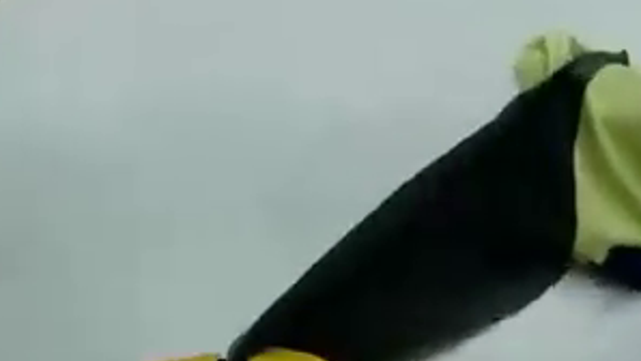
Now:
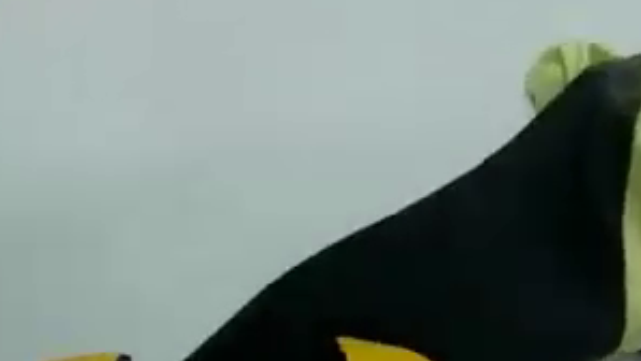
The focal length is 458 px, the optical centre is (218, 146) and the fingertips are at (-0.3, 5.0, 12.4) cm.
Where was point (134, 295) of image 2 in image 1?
[149, 258]
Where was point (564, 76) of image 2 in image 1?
[546, 62]
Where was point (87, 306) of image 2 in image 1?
[107, 270]
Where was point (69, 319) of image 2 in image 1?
[92, 284]
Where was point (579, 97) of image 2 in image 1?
[555, 81]
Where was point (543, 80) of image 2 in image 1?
[527, 64]
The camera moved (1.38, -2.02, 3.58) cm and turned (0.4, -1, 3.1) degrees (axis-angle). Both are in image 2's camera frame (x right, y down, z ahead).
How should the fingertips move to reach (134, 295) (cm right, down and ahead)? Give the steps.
In image 1: (149, 258)
Lens distortion: too large to triangulate
Estimated depth ≈ 19.2 cm
Right of the camera ≈ -3.7 cm
Down from the camera ≈ 6.6 cm
Offset = (right, down, depth) - fingertips = (-3.7, 6.6, 19.2) - (-0.3, 5.0, 12.4) = (-3.4, 1.6, 6.8) cm
Would the fingertips close on that exact spot? no
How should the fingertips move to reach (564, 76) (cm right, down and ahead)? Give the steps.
In image 1: (546, 62)
Lens distortion: too large to triangulate
Estimated depth ≈ 21.9 cm
Right of the camera ≈ 21.2 cm
Down from the camera ≈ -4.3 cm
Offset = (right, down, depth) - fingertips = (21.2, -4.3, 21.9) - (-0.3, 5.0, 12.4) = (21.5, -9.3, 9.5) cm
Would the fingertips close on that exact spot? no
